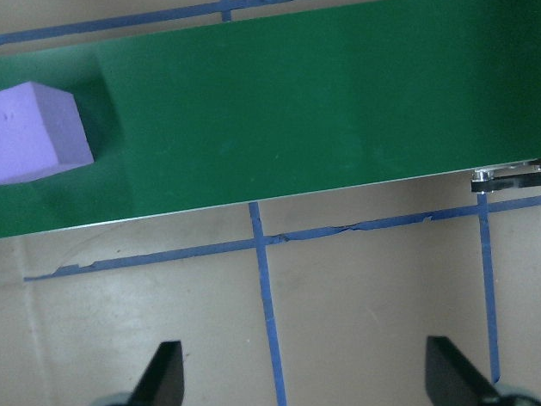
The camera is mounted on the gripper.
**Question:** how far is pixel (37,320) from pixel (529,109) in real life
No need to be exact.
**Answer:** 52 cm

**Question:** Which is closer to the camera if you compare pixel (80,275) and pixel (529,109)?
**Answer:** pixel (529,109)

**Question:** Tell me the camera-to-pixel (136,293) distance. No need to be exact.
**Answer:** 43 cm

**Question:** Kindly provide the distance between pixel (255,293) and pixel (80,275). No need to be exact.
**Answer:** 19 cm

